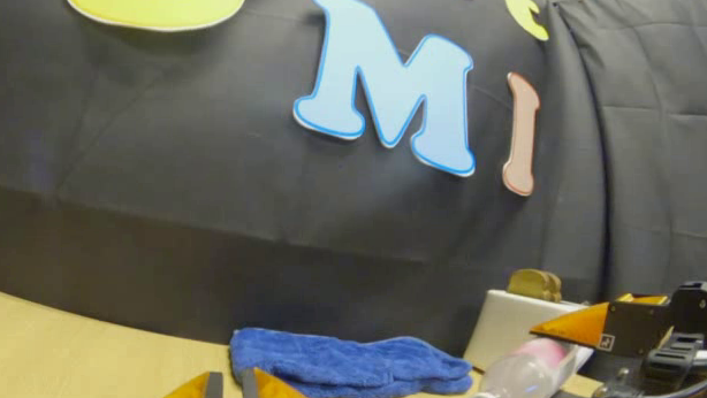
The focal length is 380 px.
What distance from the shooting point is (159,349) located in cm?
39.5

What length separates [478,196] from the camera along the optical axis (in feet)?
2.42

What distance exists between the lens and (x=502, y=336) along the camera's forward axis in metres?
0.61

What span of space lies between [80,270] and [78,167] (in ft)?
0.56

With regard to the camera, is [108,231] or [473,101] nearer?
[108,231]

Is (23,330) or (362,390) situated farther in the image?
(362,390)

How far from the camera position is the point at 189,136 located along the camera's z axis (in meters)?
0.47

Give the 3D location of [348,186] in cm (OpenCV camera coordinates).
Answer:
(-0.8, -2.2, 59.2)

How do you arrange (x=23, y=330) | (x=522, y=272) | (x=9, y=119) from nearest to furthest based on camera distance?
(x=23, y=330) < (x=9, y=119) < (x=522, y=272)

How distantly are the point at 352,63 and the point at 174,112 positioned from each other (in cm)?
32.6

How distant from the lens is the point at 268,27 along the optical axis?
0.55 m

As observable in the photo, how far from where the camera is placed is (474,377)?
586mm

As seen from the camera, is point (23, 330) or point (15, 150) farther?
point (15, 150)

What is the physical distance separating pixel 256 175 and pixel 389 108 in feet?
0.93

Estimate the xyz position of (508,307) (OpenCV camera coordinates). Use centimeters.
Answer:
(30.8, 21.7, 62.8)

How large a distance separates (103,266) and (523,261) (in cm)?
86.4

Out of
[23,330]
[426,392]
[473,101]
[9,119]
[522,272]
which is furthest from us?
[473,101]

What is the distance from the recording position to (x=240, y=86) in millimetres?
517

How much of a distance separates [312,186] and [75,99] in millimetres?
386

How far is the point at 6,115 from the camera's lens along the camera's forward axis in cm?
32.6

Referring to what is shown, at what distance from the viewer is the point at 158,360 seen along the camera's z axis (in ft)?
1.17

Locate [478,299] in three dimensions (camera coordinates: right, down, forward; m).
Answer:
(0.281, 0.231, 0.735)

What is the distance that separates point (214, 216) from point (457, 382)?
46.4cm
